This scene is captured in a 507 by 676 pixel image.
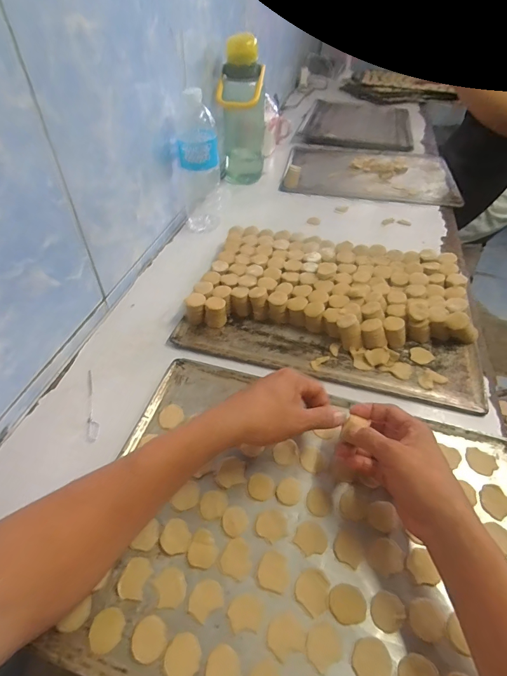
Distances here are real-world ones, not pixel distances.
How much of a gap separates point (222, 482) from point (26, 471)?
23.1 cm

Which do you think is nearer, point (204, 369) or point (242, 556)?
point (242, 556)

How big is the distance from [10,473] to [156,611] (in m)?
0.235

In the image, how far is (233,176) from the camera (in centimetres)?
97.2

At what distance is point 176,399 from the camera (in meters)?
0.471

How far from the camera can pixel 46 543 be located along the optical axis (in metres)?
0.267

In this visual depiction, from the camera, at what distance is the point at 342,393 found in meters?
0.476

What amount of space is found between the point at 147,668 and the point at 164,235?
2.233ft

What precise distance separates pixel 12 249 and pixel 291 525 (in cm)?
42.9

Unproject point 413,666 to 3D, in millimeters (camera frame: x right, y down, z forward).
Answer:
(135, 275, 298)

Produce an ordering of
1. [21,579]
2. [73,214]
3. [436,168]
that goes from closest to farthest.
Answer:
[21,579] → [73,214] → [436,168]

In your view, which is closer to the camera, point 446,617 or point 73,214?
point 446,617

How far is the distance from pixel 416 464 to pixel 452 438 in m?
0.155

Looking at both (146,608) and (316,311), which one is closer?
(146,608)

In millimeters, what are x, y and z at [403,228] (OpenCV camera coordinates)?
(338, -246, 797)

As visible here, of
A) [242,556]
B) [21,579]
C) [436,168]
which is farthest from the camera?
[436,168]

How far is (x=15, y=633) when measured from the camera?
0.826 ft

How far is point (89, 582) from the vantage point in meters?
0.287

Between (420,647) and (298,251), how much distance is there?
1.810 ft

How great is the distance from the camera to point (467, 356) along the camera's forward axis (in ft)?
1.733

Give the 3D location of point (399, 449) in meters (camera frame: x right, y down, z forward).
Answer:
(0.135, 0.103, 0.329)

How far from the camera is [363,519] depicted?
14.79 inches

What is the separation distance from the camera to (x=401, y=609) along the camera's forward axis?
1.052 ft
